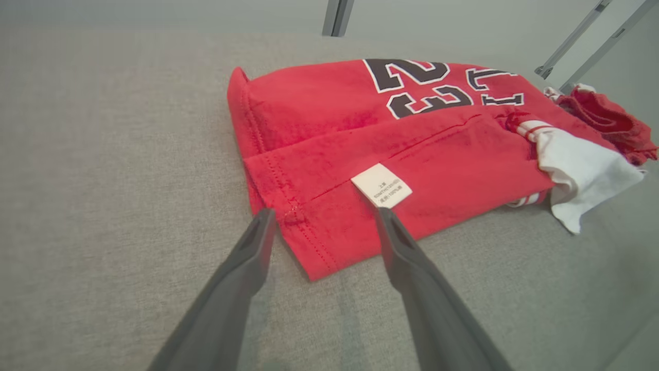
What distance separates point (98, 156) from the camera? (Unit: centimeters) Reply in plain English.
Roughly 16.3 cm from the viewpoint.
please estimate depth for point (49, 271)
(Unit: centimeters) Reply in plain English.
12.3 cm from the camera.
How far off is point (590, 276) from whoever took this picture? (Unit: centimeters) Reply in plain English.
I'd say 22.4 cm.
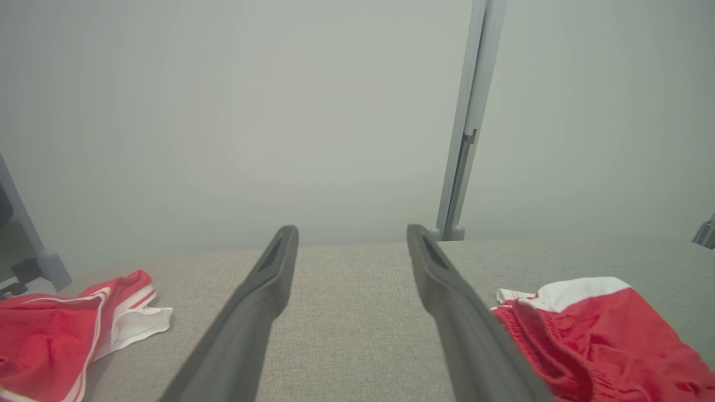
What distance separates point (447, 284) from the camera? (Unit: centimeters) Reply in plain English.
Roughly 7.6 cm from the viewpoint.
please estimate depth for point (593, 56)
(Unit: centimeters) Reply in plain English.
61.1 cm from the camera.
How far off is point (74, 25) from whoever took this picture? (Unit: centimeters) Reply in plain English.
I'd say 45.5 cm.
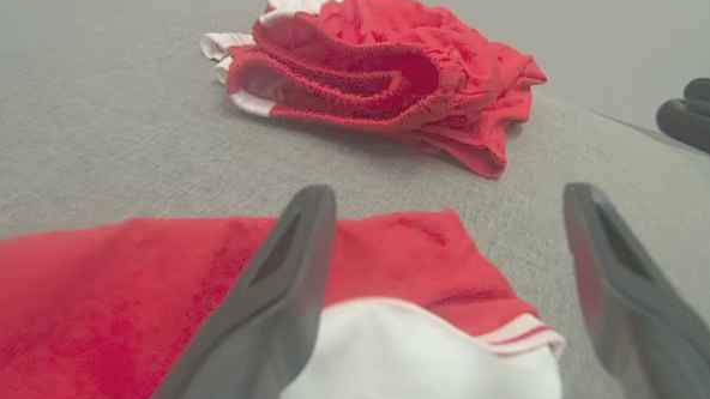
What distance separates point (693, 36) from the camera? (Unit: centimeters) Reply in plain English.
Roughly 93.1 cm from the viewpoint.
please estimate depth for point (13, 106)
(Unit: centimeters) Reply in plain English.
30.1 cm from the camera.
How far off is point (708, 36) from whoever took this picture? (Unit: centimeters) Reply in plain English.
I'd say 92.4 cm.
